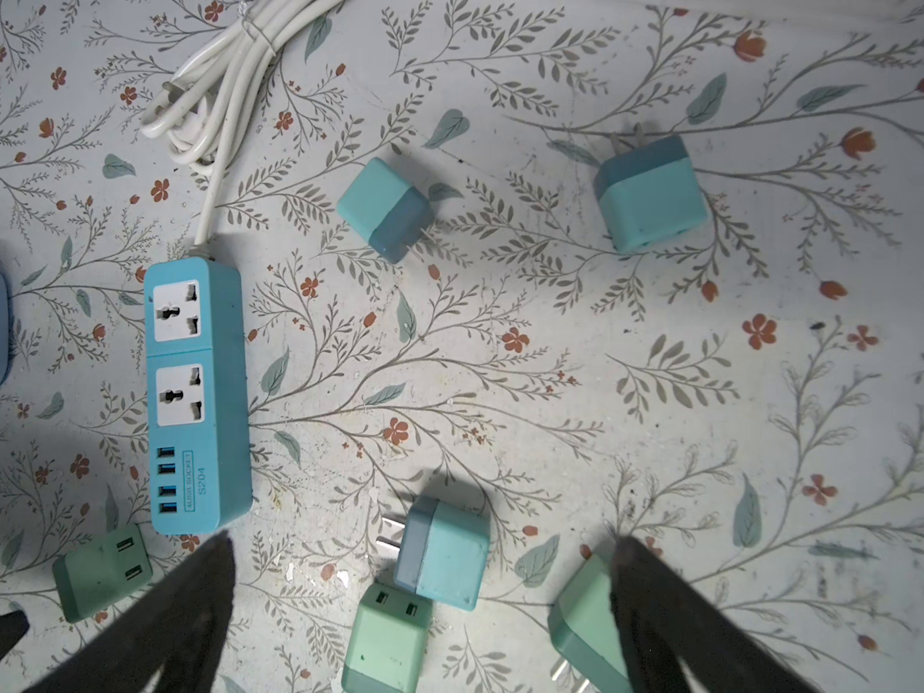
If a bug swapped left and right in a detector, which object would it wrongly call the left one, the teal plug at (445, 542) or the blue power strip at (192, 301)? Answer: The teal plug
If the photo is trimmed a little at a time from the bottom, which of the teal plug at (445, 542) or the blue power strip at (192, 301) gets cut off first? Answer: The teal plug
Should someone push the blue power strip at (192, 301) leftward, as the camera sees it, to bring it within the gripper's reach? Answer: No
